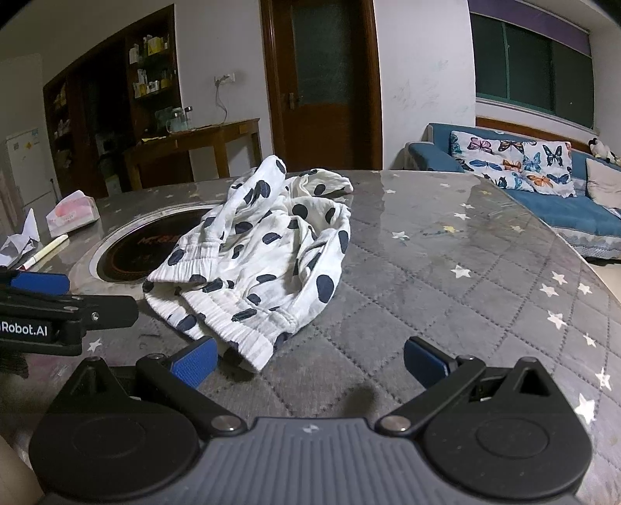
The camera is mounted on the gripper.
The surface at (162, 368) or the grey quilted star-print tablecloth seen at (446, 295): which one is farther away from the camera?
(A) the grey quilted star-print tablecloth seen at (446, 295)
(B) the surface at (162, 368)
A

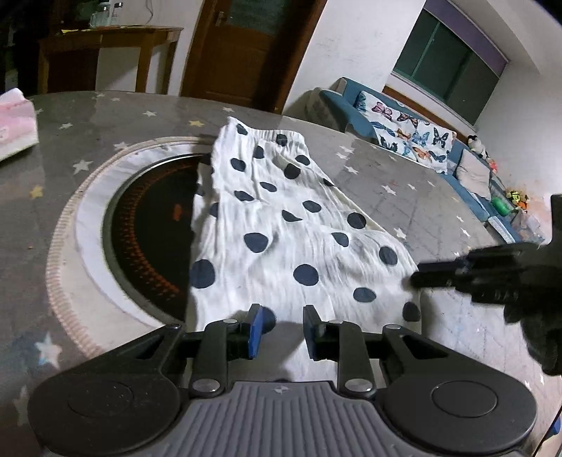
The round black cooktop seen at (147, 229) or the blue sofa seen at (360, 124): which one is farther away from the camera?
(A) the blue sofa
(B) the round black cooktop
A

